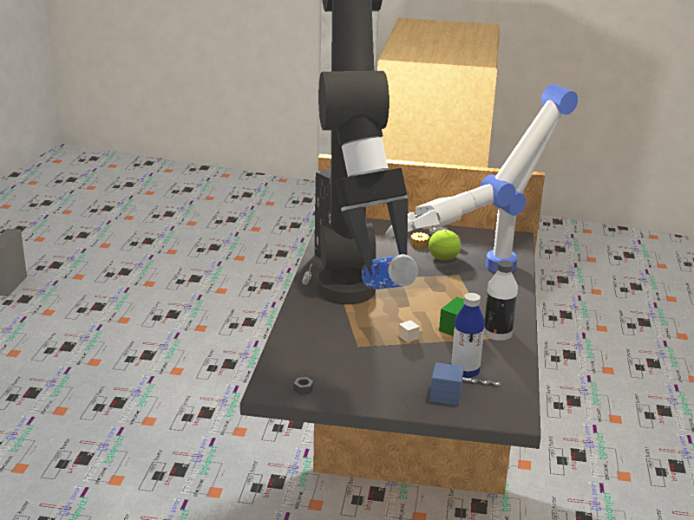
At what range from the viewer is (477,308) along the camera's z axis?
1.88 metres

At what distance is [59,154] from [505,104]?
91.37 inches

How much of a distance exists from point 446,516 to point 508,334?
3.129ft

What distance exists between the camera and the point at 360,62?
1.74 meters

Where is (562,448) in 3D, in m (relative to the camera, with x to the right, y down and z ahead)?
(0.668, 0.585, 3.115)

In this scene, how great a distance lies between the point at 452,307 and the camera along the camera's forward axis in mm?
2066

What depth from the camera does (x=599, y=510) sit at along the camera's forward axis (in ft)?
9.38

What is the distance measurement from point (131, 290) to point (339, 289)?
196.8 centimetres

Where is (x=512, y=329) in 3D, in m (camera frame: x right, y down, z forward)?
(0.339, 0.143, 2.062)

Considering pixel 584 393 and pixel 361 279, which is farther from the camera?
pixel 584 393

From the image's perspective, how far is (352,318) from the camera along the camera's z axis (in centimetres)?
211.8

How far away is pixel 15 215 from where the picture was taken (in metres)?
4.54

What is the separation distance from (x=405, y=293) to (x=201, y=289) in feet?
6.18

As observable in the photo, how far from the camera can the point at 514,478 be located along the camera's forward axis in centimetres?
297.7

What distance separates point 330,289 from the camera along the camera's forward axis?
7.100ft

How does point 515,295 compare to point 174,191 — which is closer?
point 515,295
